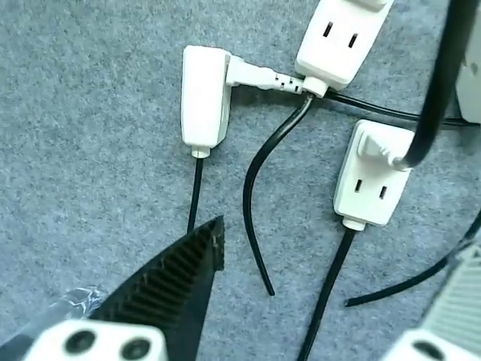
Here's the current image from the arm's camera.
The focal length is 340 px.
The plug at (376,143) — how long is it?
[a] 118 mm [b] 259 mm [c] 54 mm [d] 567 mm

[c] 54 mm

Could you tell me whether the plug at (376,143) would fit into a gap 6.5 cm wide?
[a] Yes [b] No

[a] Yes

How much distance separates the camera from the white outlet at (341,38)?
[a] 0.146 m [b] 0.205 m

[a] 0.146 m

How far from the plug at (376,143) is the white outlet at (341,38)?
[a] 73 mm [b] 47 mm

[b] 47 mm

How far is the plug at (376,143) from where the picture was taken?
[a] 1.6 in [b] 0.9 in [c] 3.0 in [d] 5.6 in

[d] 5.6 in

